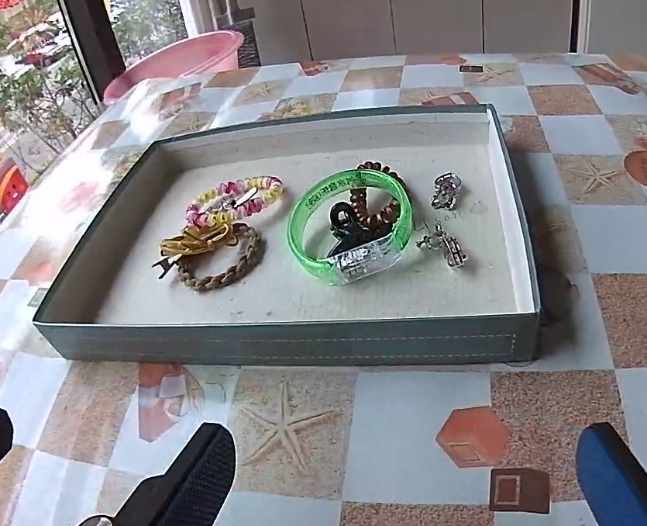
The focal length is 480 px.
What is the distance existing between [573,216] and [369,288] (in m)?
0.14

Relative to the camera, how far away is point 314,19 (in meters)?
1.45

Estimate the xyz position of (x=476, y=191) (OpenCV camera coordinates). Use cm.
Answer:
(10.4, -5.0, 31.2)

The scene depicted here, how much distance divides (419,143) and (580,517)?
0.965 ft

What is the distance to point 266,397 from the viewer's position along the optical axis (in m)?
0.23

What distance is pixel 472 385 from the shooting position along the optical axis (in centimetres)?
21.2

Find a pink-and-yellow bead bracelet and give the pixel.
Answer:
(234, 197)

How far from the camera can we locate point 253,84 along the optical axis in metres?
0.56

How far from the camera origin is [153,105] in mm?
563

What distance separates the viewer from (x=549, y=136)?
0.35 meters

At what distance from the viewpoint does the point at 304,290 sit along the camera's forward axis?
27.5 cm

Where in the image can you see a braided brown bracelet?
(222, 261)

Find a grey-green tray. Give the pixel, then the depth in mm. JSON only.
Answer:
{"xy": [292, 347], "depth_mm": 227}

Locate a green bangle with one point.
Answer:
(350, 223)

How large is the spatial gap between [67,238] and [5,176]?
30.88 inches

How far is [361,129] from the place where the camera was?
14.60 inches

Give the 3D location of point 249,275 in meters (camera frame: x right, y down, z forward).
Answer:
(-0.046, 0.008, 0.294)

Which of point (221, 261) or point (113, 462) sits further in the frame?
point (221, 261)

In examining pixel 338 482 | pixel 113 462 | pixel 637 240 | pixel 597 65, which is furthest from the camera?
pixel 597 65

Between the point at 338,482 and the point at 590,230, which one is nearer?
the point at 338,482

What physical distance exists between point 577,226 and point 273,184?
210mm

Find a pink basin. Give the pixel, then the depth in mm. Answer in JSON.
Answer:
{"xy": [176, 64], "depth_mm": 1262}
